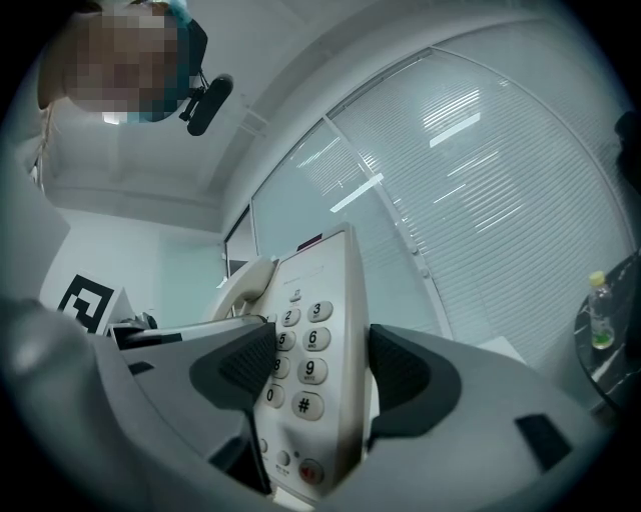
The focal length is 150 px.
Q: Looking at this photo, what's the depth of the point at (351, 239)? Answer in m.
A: 0.119 m
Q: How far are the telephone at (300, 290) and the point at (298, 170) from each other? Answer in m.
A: 1.120 m
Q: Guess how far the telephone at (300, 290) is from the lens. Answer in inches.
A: 4.5 in
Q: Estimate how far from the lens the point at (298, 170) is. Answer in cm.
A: 102.2 cm
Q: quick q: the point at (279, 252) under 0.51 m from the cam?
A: No
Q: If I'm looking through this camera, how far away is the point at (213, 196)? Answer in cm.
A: 217.7 cm
